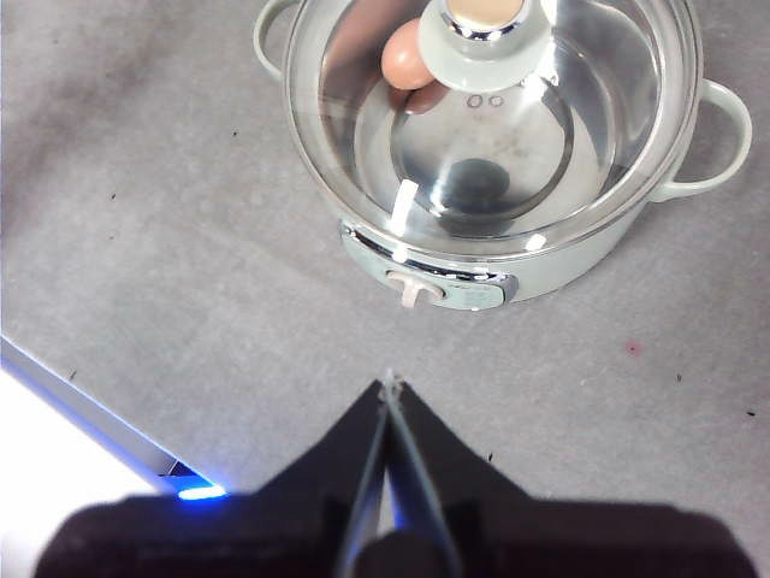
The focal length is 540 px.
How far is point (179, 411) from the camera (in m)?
0.438
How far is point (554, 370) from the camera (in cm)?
40.7
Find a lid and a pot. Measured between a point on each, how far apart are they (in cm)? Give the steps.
Lid: pixel (566, 108), depth ≈ 41.3 cm
Pot: pixel (566, 260), depth ≈ 32.0 cm
Gap in the image plane ≈ 12.3 cm
Depth gap = 41.3 - 32.0 = 9.3 cm
Total distance = sqrt(gap in the image plane^2 + depth gap^2) = sqrt(12.3^2 + 9.3^2) = 15.4 cm
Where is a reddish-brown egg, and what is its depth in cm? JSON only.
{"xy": [403, 54], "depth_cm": 38.4}
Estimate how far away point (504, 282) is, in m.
0.322
